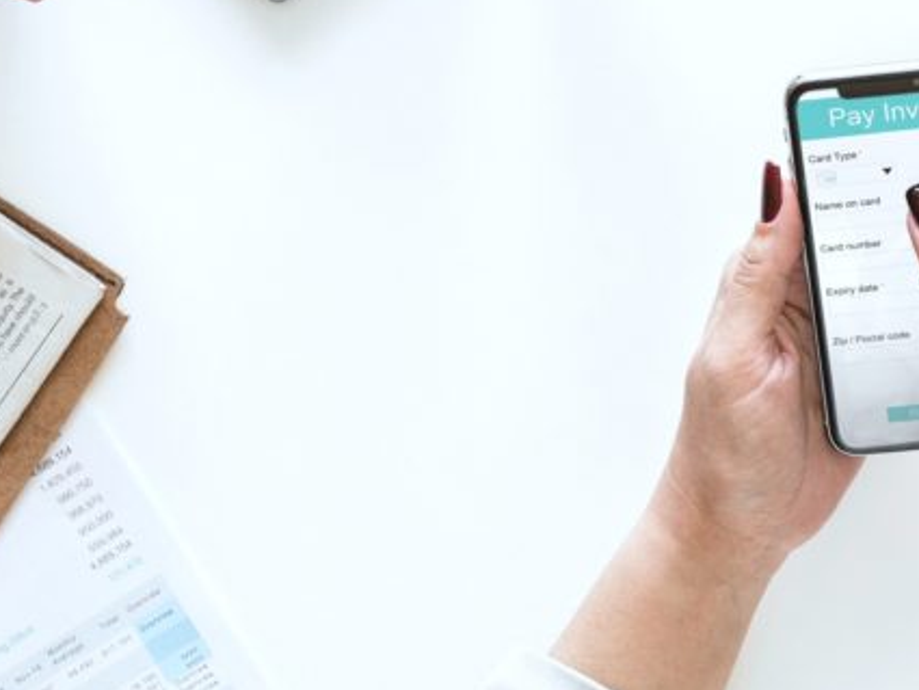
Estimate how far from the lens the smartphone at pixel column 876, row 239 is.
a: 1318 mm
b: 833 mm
b
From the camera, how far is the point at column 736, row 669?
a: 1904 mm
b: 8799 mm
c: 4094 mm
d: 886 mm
d
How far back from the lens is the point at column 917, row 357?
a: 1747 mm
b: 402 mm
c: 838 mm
c
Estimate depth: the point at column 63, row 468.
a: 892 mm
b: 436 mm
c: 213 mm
a
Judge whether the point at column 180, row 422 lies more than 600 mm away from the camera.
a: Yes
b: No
a
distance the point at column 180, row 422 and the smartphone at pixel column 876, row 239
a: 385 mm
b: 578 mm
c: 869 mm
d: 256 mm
d
